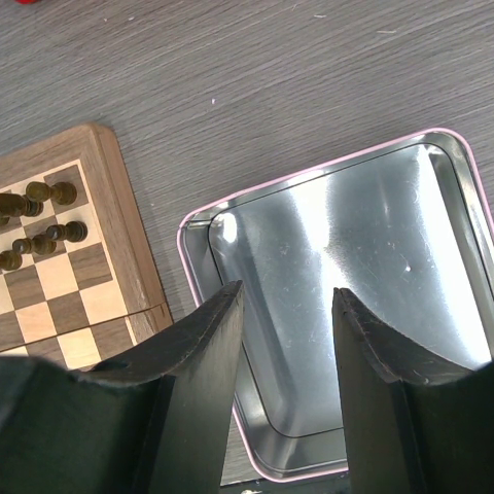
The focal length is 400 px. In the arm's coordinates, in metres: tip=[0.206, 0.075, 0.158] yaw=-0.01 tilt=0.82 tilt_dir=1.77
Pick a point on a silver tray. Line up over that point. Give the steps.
Silver tray: at (387, 221)
Where the gripper would land: (332, 257)
Error right in the image ≈ 0.038 m
Error up in the image ≈ 0.026 m
Image right, in the arm's axes = (cos(yaw), sin(yaw)) = (cos(-0.01), sin(-0.01)) = (1.000, -0.010)
Image up, in the arm's axes = (-sin(yaw), cos(yaw)) = (0.010, 1.000)
Move = error right * image right + error up * image up = 0.038 * (1.000, -0.010) + 0.026 * (0.010, 1.000) = (0.038, 0.026) m
Goal = tip + move = (0.206, 0.075) + (0.038, 0.026) = (0.244, 0.101) m
Distance to move = sqrt(0.038^2 + 0.026^2) = 0.046 m
Lined up to begin with (within 0.02 m)? 0.046 >= 0.02, so no
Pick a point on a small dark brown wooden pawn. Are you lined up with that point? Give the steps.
Small dark brown wooden pawn: at (2, 205)
Where the gripper would land: (332, 257)
Error right in the image ≈ -0.223 m
Error up in the image ≈ 0.035 m
Image right, in the arm's axes = (cos(yaw), sin(yaw)) = (cos(-0.01), sin(-0.01)) = (1.000, -0.010)
Image up, in the arm's axes = (-sin(yaw), cos(yaw)) = (0.010, 1.000)
Move = error right * image right + error up * image up = -0.223 * (1.000, -0.010) + 0.035 * (0.010, 1.000) = (-0.223, 0.037) m
Goal = tip + move = (0.206, 0.075) + (-0.223, 0.037) = (-0.017, 0.112) m
Distance to move = sqrt((-0.223)^2 + 0.037^2) = 0.226 m
Lined up (within 0.02 m)? 0.226 >= 0.02, so no
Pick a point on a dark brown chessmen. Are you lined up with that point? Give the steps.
Dark brown chessmen: at (62, 192)
Where the gripper would land: (332, 257)
Error right in the image ≈ -0.192 m
Error up in the image ≈ 0.044 m
Image right, in the arm's axes = (cos(yaw), sin(yaw)) = (cos(-0.01), sin(-0.01)) = (1.000, -0.010)
Image up, in the arm's axes = (-sin(yaw), cos(yaw)) = (0.010, 1.000)
Move = error right * image right + error up * image up = -0.192 * (1.000, -0.010) + 0.044 * (0.010, 1.000) = (-0.192, 0.046) m
Goal = tip + move = (0.206, 0.075) + (-0.192, 0.046) = (0.014, 0.121) m
Distance to move = sqrt((-0.192)^2 + 0.046^2) = 0.197 m
Lined up (within 0.02 m)? 0.197 >= 0.02, so no
